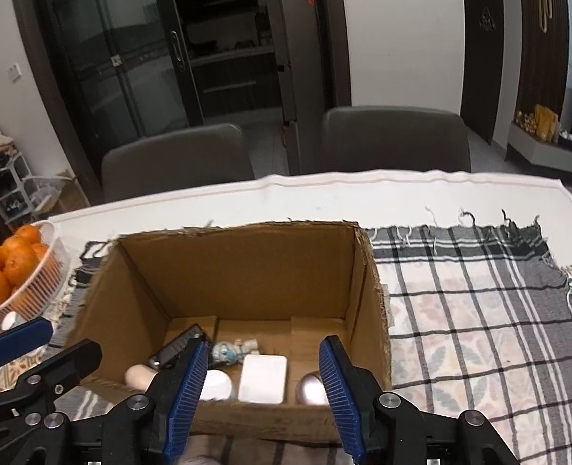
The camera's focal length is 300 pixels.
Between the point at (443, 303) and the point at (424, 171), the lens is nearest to the point at (443, 303).
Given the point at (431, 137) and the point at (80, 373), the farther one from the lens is the point at (431, 137).
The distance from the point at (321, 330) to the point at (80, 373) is 0.258 m.
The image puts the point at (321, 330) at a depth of 0.320 m.
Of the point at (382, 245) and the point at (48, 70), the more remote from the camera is the point at (48, 70).
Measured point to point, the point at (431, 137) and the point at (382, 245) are 0.365 m apart.
